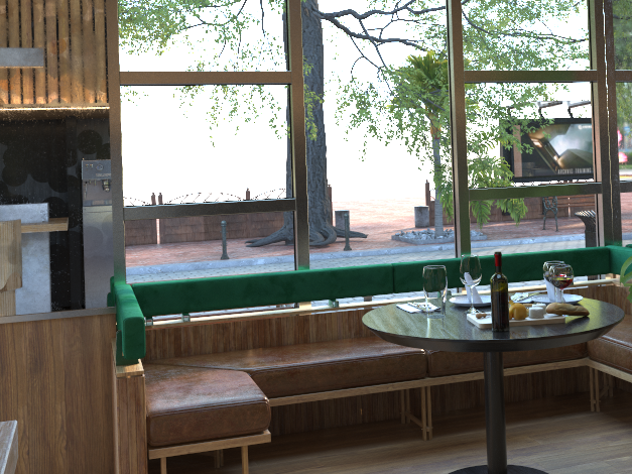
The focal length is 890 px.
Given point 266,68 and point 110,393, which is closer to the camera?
point 110,393

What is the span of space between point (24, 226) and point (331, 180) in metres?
1.63

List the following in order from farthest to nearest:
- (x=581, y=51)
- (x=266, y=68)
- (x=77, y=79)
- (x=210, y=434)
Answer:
1. (x=581, y=51)
2. (x=266, y=68)
3. (x=77, y=79)
4. (x=210, y=434)

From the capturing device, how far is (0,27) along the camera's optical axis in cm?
416

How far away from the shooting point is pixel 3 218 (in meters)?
4.23

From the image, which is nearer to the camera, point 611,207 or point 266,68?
point 266,68

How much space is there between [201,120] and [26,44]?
100 cm

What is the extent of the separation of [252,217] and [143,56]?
40.6 inches

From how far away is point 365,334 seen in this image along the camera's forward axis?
494cm

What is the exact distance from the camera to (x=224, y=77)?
15.7ft

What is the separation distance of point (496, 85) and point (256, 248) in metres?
1.72

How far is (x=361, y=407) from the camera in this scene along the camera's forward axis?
4969mm

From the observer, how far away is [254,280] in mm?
4769

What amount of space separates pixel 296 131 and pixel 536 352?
5.71 feet

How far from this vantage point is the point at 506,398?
5.18m

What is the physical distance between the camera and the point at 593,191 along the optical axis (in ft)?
17.7

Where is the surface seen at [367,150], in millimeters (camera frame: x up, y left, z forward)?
(491, -292, 5081)

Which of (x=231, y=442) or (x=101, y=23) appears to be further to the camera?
(x=101, y=23)

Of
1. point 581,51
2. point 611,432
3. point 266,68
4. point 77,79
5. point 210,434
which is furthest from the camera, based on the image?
point 581,51

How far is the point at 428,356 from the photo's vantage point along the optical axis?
453cm

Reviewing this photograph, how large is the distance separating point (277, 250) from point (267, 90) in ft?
2.90

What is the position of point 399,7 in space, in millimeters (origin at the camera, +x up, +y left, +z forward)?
(1327, -478, 5069)

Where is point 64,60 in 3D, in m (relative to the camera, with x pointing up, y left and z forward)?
(0.83, 1.17, 4.24)
